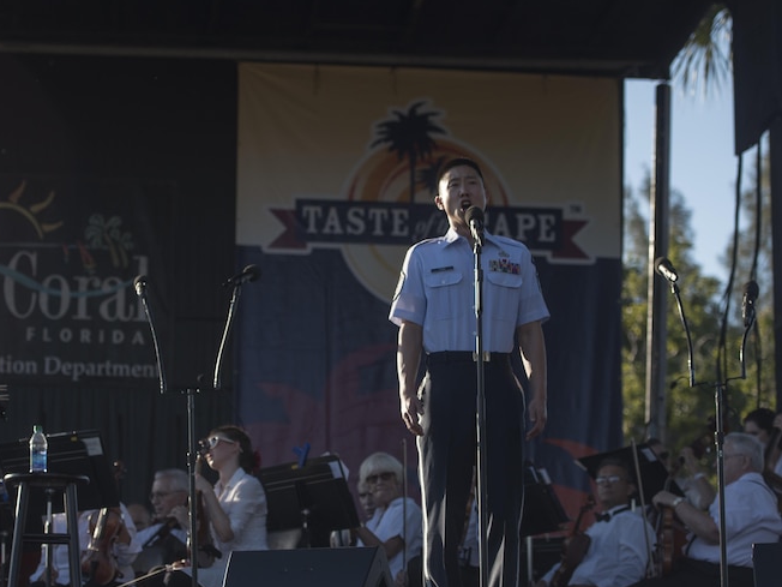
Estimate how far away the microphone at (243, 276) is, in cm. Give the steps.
Opposite edges: (223, 285), (260, 272)
Physical span across the line of sight ~ 17.3 cm
Span in the image = sqrt((260 - 223)**2 + (285 - 272)**2) = 39 px
Focal length ~ 2680 px
Depth = focal length * physical span / span in the image = 2680 * 17.3 / 39 = 1188.8 cm
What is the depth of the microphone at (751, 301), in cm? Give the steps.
Opposite edges: (752, 280), (747, 327)
Physical span across the line of sight ~ 20.6 cm
Span in the image = sqrt((752 - 747)**2 + (327 - 280)**2) = 47 px
Depth = focal length * physical span / span in the image = 2680 * 20.6 / 47 = 1174.6 cm
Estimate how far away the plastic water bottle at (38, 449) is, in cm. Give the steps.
Opposite edges: (38, 424), (38, 472)
Physical span across the line of sight ~ 18.8 cm
Span in the image = 472 - 424 = 48 px
Depth = focal length * physical span / span in the image = 2680 * 18.8 / 48 = 1049.7 cm
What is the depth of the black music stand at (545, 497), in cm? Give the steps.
Opposite edges: (528, 463), (525, 537)
Physical span across the line of sight ~ 40.9 cm
Span in the image = sqrt((528 - 525)**2 + (537 - 463)**2) = 74 px
Depth = focal length * physical span / span in the image = 2680 * 40.9 / 74 = 1481.2 cm
